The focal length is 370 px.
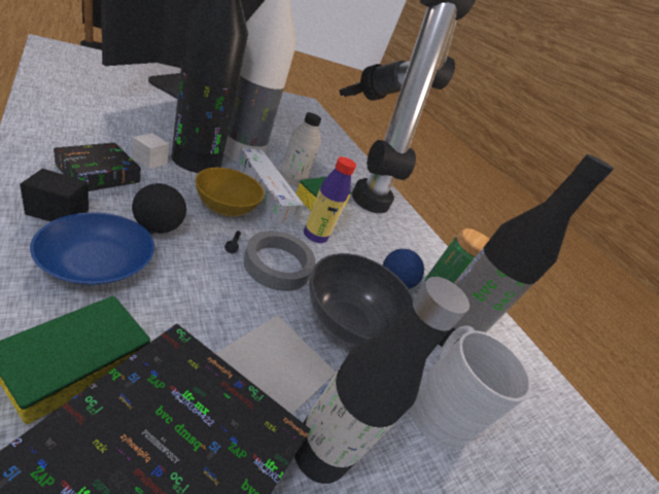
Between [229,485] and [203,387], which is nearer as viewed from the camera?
[229,485]

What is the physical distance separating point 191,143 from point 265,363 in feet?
1.304

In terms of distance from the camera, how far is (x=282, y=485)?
326 mm

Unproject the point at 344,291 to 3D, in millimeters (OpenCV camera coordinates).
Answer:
(22, 65, 534)

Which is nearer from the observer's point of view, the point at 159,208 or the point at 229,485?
the point at 229,485

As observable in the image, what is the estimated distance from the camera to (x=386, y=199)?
757 mm

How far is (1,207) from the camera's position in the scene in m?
0.443

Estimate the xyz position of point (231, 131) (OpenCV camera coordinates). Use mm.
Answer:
(-187, -220, 698)

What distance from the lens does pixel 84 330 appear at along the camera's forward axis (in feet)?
1.097

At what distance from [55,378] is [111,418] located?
7.2 cm

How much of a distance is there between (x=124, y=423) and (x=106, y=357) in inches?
3.11

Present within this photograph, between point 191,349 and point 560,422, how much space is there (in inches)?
19.63

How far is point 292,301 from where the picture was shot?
497 mm

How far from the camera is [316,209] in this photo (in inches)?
23.08

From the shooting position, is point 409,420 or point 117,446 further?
point 409,420

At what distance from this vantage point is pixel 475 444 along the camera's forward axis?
0.429 m

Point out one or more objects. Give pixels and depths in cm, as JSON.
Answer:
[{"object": "box", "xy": [273, 186], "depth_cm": 62.6}, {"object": "tile", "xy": [278, 363], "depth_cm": 41.3}, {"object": "bottle", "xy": [523, 249], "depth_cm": 42.7}]

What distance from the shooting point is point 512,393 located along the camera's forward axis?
392mm
